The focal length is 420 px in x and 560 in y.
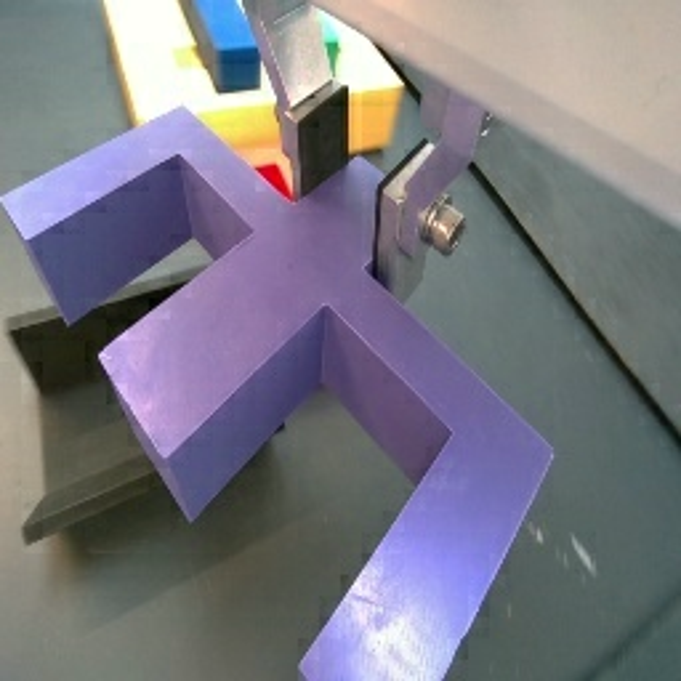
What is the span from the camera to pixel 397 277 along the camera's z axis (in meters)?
0.132

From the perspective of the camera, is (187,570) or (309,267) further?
(187,570)

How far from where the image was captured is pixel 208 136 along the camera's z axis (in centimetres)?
15.5

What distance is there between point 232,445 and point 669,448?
1.095 feet

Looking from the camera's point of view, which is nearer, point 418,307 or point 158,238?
point 158,238

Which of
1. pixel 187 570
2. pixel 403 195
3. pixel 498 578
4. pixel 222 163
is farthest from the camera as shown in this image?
pixel 498 578

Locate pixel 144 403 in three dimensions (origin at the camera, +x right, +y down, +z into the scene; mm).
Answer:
(-45, 11, 99)

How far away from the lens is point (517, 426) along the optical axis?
0.105 m

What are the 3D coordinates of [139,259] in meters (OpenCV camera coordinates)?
(-0.073, -0.023, 0.155)

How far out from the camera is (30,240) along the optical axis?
0.405 ft

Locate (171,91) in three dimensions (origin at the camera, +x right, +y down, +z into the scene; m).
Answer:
(-0.126, -0.145, 0.320)

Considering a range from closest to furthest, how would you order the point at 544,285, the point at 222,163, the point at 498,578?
1. the point at 222,163
2. the point at 498,578
3. the point at 544,285

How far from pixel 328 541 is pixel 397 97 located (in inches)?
12.16

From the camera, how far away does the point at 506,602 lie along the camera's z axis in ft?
0.754

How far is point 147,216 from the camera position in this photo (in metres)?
0.150

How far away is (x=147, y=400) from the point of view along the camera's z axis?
0.099 m

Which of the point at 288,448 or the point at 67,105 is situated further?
the point at 67,105

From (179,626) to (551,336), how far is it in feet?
1.005

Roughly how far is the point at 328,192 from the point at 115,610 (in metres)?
0.180

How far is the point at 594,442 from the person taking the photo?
0.958 feet

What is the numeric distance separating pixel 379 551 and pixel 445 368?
0.042 meters

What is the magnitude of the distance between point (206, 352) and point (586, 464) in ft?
0.912

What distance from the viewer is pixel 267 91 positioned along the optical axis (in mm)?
342
